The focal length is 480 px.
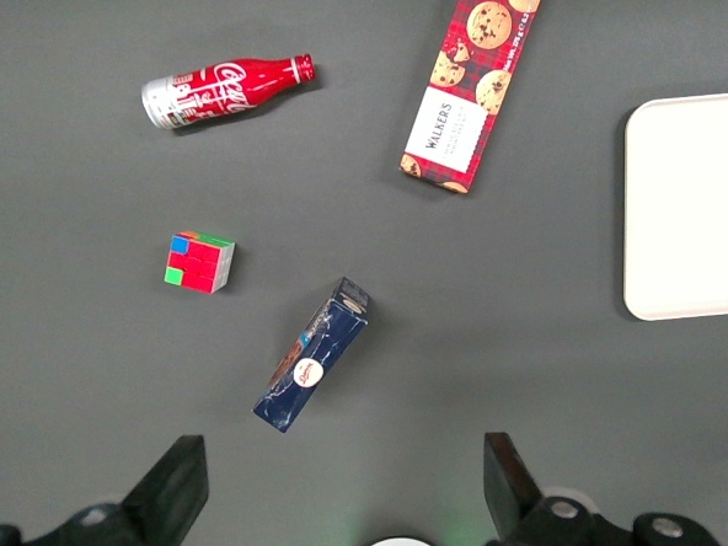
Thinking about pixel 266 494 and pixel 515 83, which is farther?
pixel 266 494

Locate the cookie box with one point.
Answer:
(312, 371)

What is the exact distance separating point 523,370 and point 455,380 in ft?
0.279

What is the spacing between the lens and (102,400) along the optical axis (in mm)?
607

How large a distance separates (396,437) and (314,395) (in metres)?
0.121

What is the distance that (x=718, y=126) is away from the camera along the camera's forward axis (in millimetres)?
516

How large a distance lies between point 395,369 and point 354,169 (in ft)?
0.816

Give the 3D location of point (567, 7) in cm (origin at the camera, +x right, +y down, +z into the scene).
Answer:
(21.7, -28.2, 50.4)

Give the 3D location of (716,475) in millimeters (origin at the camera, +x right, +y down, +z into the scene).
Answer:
(462, 265, 606)

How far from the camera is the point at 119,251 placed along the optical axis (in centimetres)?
56.6

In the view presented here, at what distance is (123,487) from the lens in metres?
0.631

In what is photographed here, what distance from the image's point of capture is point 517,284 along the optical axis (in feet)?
1.853

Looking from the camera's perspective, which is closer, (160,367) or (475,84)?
(475,84)

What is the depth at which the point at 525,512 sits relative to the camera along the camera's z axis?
108 mm

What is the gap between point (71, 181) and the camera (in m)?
0.548

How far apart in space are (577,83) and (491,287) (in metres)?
0.243

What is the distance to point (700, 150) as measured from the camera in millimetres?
526
